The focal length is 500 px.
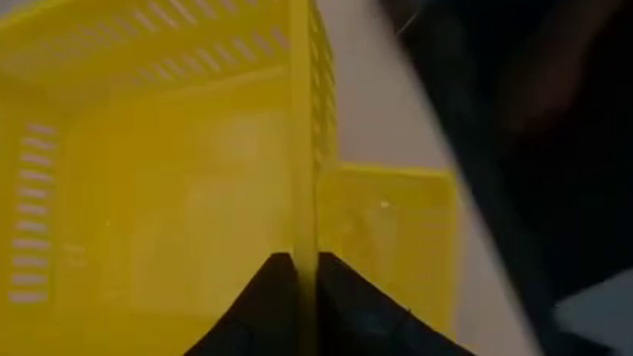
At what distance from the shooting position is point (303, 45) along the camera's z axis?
113mm

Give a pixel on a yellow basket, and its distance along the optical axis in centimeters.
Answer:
[119, 176], 20.0 centimeters

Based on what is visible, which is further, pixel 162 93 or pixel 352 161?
pixel 352 161

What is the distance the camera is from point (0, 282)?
0.181 meters

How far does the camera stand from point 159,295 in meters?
0.181

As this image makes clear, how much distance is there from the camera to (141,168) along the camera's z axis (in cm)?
19.7

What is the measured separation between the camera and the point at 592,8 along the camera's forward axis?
365mm

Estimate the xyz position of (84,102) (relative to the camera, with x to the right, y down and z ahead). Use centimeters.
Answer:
(-10.2, -3.3, 21.0)

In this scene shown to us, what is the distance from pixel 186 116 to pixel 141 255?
0.057m

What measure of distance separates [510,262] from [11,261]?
0.291 meters

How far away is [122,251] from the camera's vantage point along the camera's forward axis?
0.192m

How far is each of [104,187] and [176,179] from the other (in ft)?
0.122

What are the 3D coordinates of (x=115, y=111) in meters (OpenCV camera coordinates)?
(-0.087, -0.029, 0.208)

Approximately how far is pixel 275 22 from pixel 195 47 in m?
0.033

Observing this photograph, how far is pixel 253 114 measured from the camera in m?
0.184

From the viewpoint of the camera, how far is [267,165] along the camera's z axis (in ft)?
0.581

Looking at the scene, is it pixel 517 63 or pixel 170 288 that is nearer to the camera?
pixel 170 288

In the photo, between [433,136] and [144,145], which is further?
[433,136]
